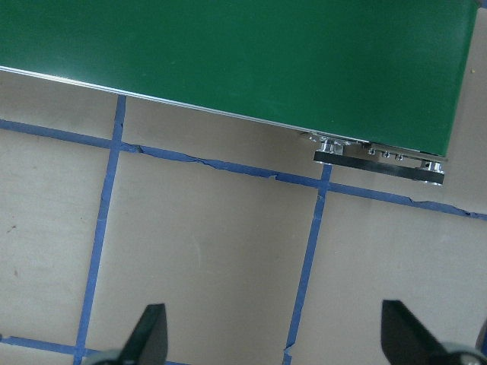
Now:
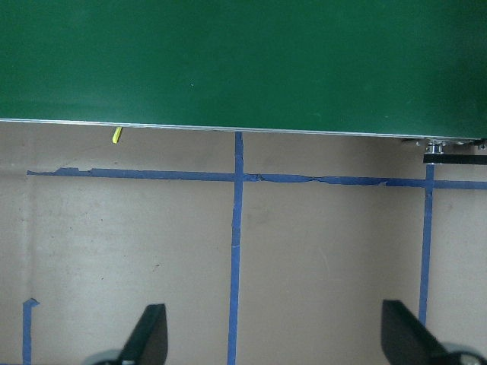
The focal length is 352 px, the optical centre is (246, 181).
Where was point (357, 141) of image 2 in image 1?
[251, 127]
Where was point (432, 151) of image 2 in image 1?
[323, 149]
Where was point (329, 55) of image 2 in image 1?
[212, 21]
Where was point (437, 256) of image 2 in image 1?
[320, 263]
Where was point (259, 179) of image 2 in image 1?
[137, 150]
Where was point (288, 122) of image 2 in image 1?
[154, 88]
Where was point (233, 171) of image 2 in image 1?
[110, 137]
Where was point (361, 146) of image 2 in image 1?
[255, 132]
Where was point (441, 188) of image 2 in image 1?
[336, 192]
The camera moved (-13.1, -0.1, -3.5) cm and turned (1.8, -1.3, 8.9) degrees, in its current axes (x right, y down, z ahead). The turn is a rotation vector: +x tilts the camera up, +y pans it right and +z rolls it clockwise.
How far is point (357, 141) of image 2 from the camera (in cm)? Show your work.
Same point in image 1: (251, 127)
Lens distortion: small
Without the rotation = (251, 127) rotated by (-1.8, 1.3, -8.9) degrees = (251, 137)
Parallax in x = 251 - 357 = -106 px
Pixels from centre = 251 - 246 = 5 px
Depth = (focal length * move right - pixels from centre * move ahead) / parallax = (352 * (-13.1) - 5 * (-3.5)) / (-106) = (-4611.2 - (-17.5)) / (-106) = -4593.7 / (-106) = 43.3 cm
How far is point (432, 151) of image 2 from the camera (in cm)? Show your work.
Same point in image 1: (323, 149)
Lens distortion: small
Without the rotation = (323, 149) rotated by (-1.8, 1.3, -8.9) degrees = (326, 148)
Parallax in x = 326 - 432 = -106 px
Pixels from centre = 326 - 246 = 80 px
Depth = (focal length * move right - pixels from centre * move ahead) / parallax = (352 * (-13.1) - 80 * (-3.5)) / (-106) = (-4611.2 - (-280)) / (-106) = -4331.2 / (-106) = 40.9 cm
